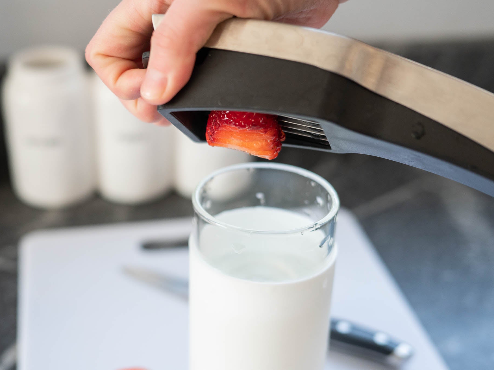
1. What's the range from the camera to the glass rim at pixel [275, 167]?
46.5 centimeters
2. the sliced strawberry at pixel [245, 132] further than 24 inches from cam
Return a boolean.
false
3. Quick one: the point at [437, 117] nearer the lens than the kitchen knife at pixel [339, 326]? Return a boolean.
true
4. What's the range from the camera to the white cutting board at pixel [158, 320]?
55.6 centimeters
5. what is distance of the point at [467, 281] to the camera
65.8 centimeters
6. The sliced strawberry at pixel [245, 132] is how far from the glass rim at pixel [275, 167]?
6.8 centimeters
